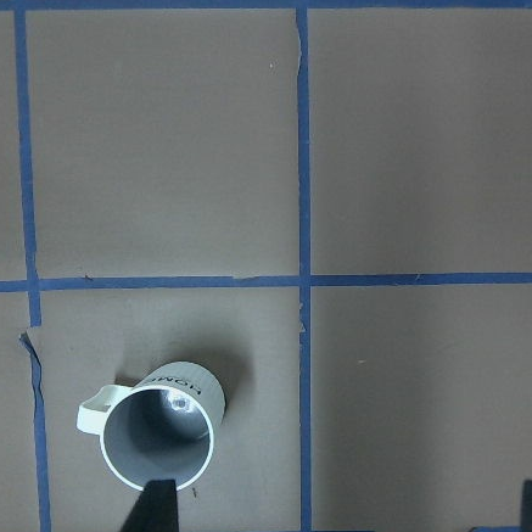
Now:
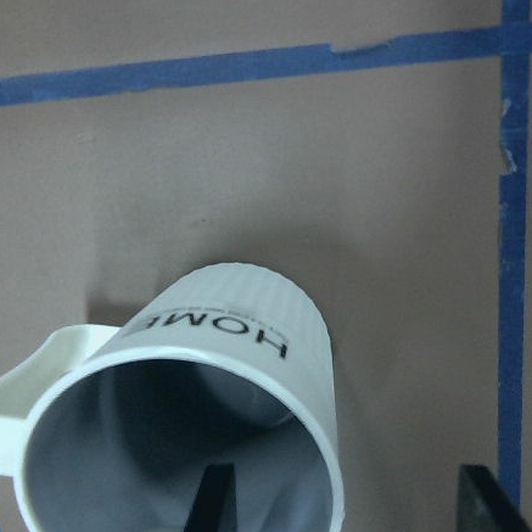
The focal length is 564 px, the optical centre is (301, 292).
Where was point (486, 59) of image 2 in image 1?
[293, 287]
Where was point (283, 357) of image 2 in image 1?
[198, 394]
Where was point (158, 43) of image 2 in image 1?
[163, 270]
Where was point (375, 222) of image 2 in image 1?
[247, 348]
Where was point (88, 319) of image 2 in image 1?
[115, 383]
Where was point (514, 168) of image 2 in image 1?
[304, 330]
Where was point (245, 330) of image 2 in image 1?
[186, 384]
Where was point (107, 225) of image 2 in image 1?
[130, 342]
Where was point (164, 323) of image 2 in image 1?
[158, 381]
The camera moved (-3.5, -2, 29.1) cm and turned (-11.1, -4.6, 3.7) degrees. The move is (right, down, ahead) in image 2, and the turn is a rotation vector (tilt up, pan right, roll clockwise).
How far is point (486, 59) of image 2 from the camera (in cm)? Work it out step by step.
Match in image 1: (293, 287)
Lens distortion: small
With the camera's turn undone = (293, 287) rotated by (11.1, 4.6, -3.7) degrees = (335, 175)
Shift in x = 335 - 486 = -151 px
Pixels from centre = 335 - 301 = 34 px
Depth = (focal length * move right - pixels from centre * move ahead) / shift = (564 * (-3.5) - 34 * 29.1) / (-151) = (-1974 - 989.4) / (-151) = -2963.4 / (-151) = 19.6 cm
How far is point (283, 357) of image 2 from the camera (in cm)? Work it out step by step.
Match in image 1: (198, 394)
Lens distortion: small
With the camera's turn undone = (198, 394) rotated by (11.1, 4.6, -3.7) degrees = (249, 288)
Shift in y = 288 - 357 = -69 px
Pixels from centre = 288 - 292 = -4 px
Depth = (focal length * move down - pixels from centre * move ahead) / shift = (564 * (-2) - (-4) * 29.1) / (-69) = (-1128 - (-116.4)) / (-69) = -1011.6 / (-69) = 14.7 cm
